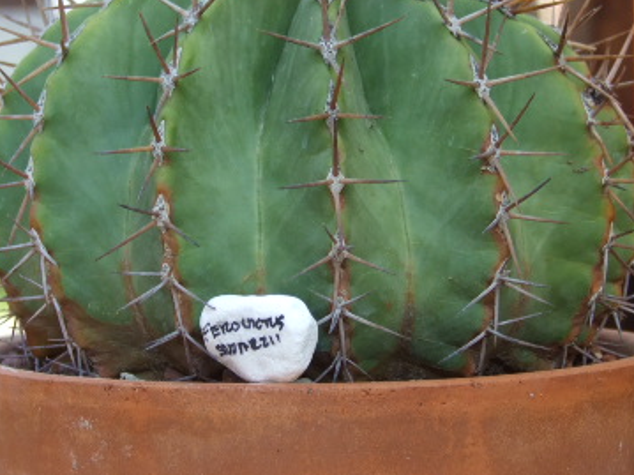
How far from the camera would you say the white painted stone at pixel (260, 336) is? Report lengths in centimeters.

69.8

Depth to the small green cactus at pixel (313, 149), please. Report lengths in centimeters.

70.6

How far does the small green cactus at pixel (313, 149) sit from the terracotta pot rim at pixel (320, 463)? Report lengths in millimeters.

105

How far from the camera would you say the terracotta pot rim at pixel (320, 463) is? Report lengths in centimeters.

69.8

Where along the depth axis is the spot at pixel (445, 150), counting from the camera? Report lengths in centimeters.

71.5

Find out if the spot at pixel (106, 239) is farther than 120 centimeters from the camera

Nope

